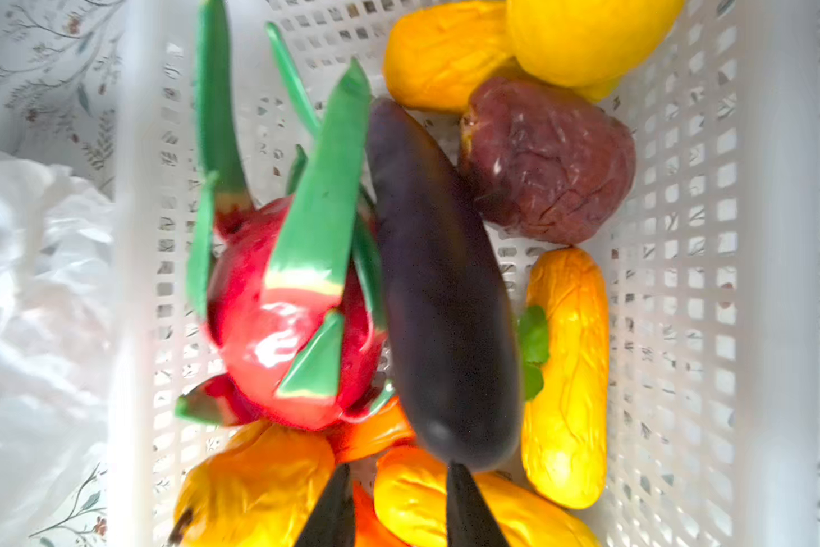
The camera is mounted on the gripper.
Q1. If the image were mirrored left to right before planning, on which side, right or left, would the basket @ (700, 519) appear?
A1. left

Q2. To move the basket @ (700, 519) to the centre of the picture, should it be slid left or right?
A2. left

